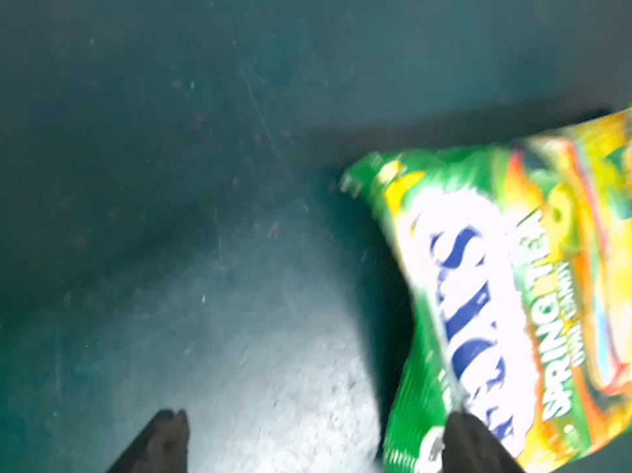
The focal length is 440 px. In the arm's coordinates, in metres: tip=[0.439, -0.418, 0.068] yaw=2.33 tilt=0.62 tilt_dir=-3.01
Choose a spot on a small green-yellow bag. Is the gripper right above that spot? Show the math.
Small green-yellow bag: pixel (531, 299)
Going straight down, the gripper lands at: (256, 363)
Offset right in the image ≈ 0.087 m
Offset up in the image ≈ 0.019 m
Image right, in the arm's axes = (cos(yaw), sin(yaw)) = (cos(2.33), sin(2.33)) = (-0.688, 0.725)
Image up, in the arm's axes = (-sin(yaw), cos(yaw)) = (-0.725, -0.688)
Move = offset right × image right + offset up × image up = 0.087 × (-0.688, 0.725) + 0.019 × (-0.725, -0.688) = (-0.074, 0.050) m
Goal = tip + move = (0.439, -0.418) + (-0.074, 0.050) = (0.365, -0.368) m
Distance to move = √((-0.074)² + 0.050²) = 0.089 m
Lined up (within 0.02 m)? 0.089 ≥ 0.02, so no
